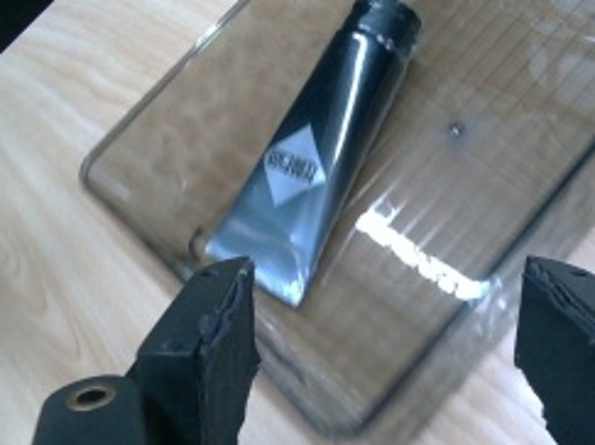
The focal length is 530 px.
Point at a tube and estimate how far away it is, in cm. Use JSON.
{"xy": [326, 145], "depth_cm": 23.9}
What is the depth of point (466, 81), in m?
0.26
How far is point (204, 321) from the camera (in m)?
0.08
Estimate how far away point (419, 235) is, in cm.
23.7
